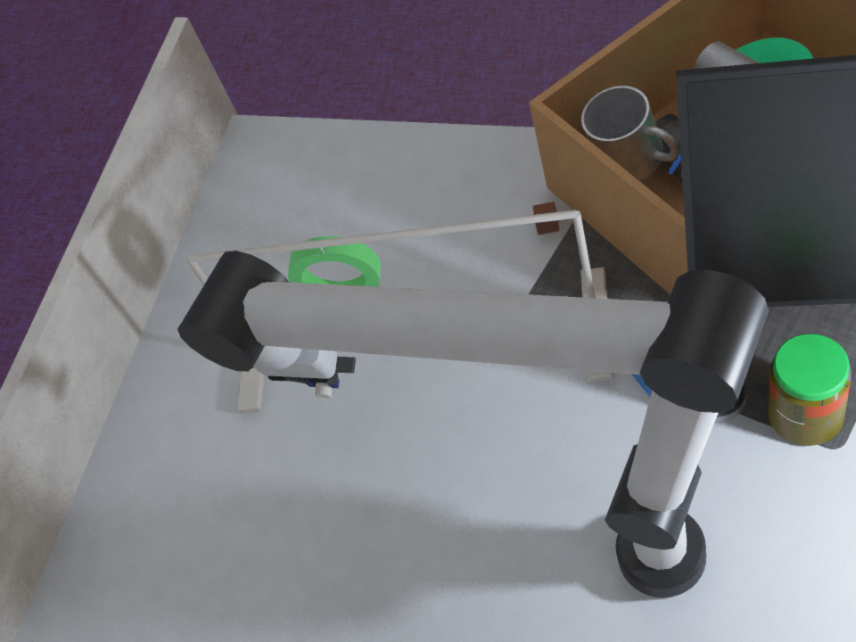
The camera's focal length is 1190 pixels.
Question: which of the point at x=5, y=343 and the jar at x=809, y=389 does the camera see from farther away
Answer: The point at x=5, y=343 lies farther out.

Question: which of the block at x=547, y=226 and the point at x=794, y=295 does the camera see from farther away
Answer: The block at x=547, y=226 lies farther out.

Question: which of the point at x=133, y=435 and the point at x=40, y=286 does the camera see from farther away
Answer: The point at x=40, y=286 lies farther out.

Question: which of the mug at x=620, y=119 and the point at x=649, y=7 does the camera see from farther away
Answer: The point at x=649, y=7 lies farther out.

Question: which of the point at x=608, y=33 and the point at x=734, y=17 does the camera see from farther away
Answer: The point at x=608, y=33 lies farther out.

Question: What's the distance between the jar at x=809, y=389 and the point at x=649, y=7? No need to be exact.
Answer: It's about 156 centimetres.

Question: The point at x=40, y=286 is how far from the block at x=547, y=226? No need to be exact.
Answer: It's about 140 centimetres.

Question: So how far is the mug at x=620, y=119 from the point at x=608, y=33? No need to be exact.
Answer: It's about 112 centimetres.

